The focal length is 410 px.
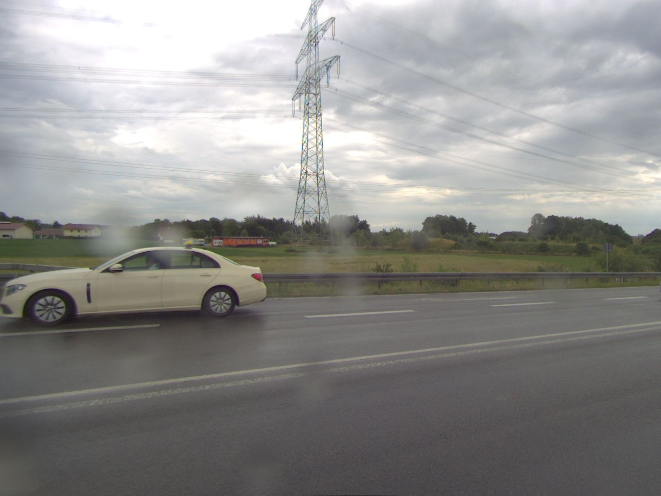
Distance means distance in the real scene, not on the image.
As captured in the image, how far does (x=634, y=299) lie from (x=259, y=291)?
40.6ft

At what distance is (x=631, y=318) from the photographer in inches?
358

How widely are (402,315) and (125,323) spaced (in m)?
5.58

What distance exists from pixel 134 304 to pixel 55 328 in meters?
1.28

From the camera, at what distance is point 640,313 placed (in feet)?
32.0

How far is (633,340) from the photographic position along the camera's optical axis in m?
6.81

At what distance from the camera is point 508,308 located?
34.0 ft

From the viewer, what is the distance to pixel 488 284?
1734cm

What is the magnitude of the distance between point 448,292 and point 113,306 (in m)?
10.2

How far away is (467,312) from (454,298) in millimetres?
2855

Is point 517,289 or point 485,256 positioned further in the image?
point 485,256

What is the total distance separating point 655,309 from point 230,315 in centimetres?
1090

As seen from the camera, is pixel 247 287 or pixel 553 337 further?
pixel 247 287

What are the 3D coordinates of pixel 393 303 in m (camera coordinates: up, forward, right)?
(-1.45, 10.90, 1.70)

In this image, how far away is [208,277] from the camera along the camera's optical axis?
8.78 m

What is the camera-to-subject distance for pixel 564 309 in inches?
408

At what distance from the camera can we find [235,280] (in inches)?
355

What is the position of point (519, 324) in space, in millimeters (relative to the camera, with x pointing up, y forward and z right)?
(-1509, 8059, 3873)

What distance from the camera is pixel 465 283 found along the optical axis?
1741cm

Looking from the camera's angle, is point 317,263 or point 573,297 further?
point 317,263

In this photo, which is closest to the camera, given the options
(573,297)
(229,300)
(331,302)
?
(229,300)

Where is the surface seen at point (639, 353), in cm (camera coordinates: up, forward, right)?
(-152, 577, 463)

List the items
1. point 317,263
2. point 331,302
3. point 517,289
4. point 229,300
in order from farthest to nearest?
point 317,263
point 517,289
point 331,302
point 229,300
